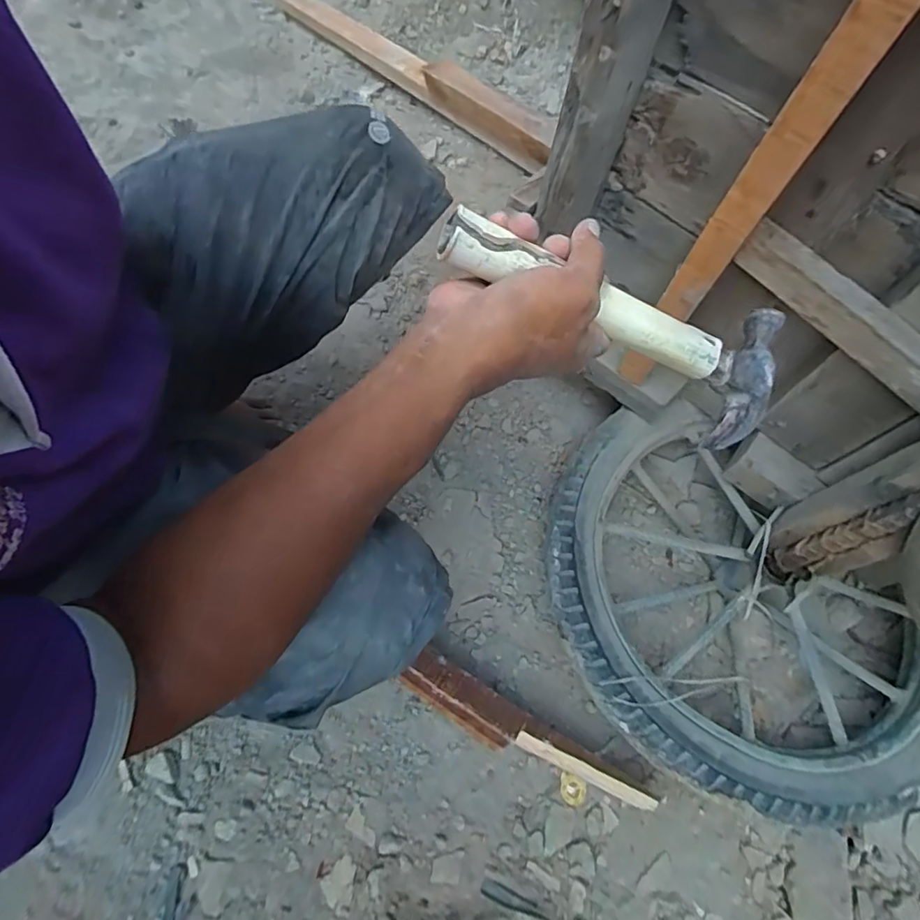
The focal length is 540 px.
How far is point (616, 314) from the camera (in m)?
0.32
